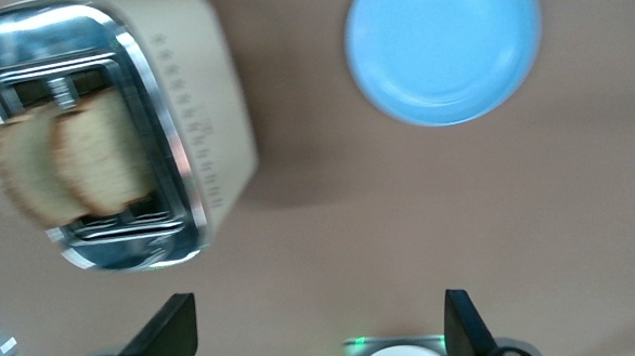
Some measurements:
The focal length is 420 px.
Q1. Along the approach axis, how far is the blue plate seen at [443, 29] ahead of the jaws? Reply in plain English.
A1. Close to 0.312 meters.

Q2. to reach the cream toaster seen at [207, 121] do the jaws go right? (Y/N)
A2. N

Q3. What is the remaining forward travel for the fingers to reach the cream toaster seen at [207, 121]? Reply in plain English.
A3. I'd say 0.240 meters.

